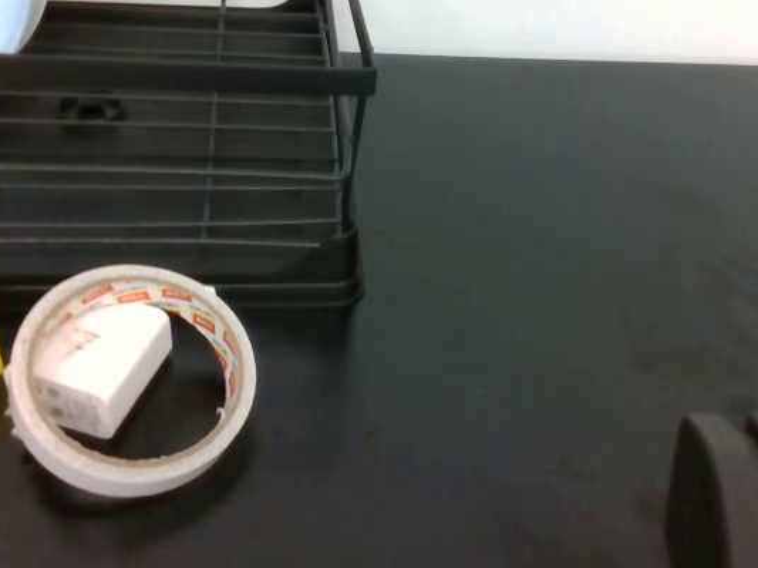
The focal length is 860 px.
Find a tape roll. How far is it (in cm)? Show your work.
Pixel: (101, 474)
Edges: (14, 343), (245, 419)
Span in the image = sqrt((245 - 14)^2 + (419 - 343)^2) = 243 px
Physical span: about 9.4 cm
Distance = focal length * physical span / span in the image = 860 * 9.4 / 243 = 33.3 cm
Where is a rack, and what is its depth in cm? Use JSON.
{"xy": [184, 134], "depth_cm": 52.4}
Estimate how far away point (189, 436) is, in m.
0.366
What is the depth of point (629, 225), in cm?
51.9
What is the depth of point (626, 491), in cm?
37.5
